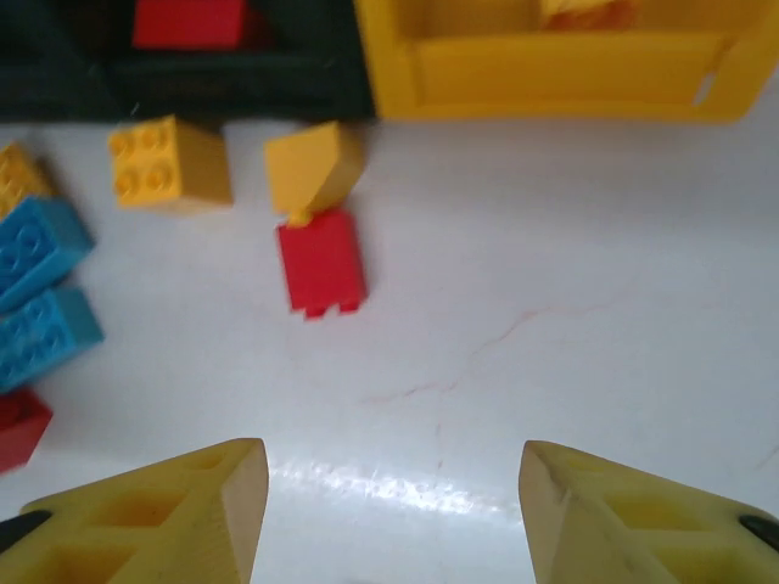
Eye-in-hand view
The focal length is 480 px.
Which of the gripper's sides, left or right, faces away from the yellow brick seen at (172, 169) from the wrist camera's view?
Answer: right
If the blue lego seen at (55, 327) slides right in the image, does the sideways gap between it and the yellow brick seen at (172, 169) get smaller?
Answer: yes
